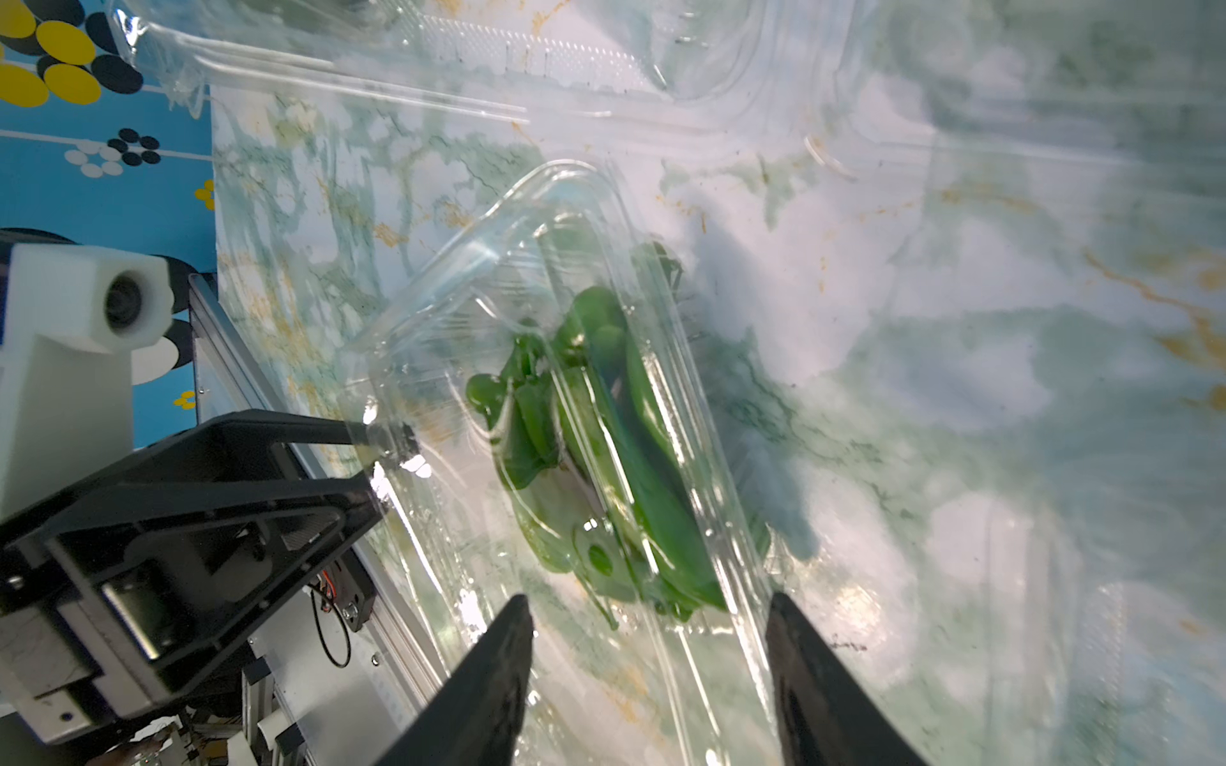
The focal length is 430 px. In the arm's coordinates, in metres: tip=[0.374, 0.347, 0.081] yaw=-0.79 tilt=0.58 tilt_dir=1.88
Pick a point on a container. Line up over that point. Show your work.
Container: at (559, 503)
Where the gripper would land: (729, 497)
Gap right in the picture: about -0.051 m
Gap up in the picture: about -0.003 m
Picture right, in the arm's axes = (cos(yaw), sin(yaw)) = (cos(-0.79), sin(-0.79)) = (0.704, -0.710)
Picture up, in the arm's axes = (-sin(yaw), cos(yaw)) = (0.710, 0.704)
Move = gap right * picture right + gap up * picture up = -0.051 * (0.704, -0.710) + (-0.003) * (0.710, 0.704) = (-0.038, 0.034) m
Target = tip + move = (0.374, 0.347) + (-0.038, 0.034) = (0.336, 0.381) m
Distance to move = sqrt((-0.038)^2 + 0.034^2) = 0.051 m
Already lined up (within 0.02 m)? 0.051 >= 0.02, so no
